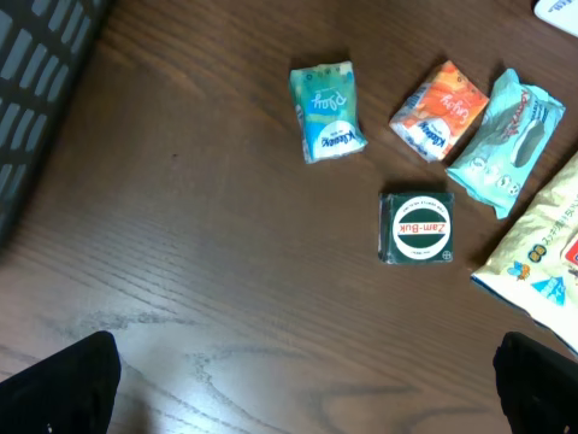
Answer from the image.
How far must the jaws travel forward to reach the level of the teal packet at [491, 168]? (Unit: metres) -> 0.255m
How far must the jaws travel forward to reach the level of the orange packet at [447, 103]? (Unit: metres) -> 0.271m
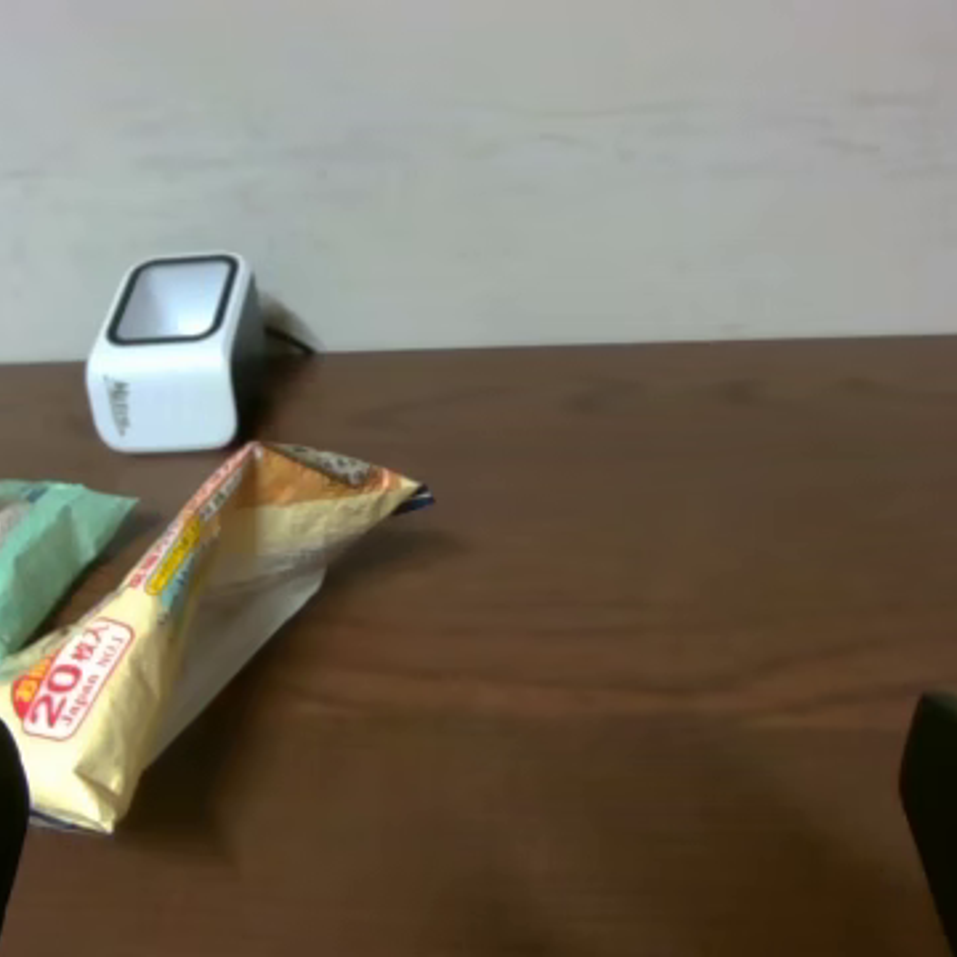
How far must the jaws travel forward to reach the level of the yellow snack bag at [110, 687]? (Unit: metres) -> 0.128m
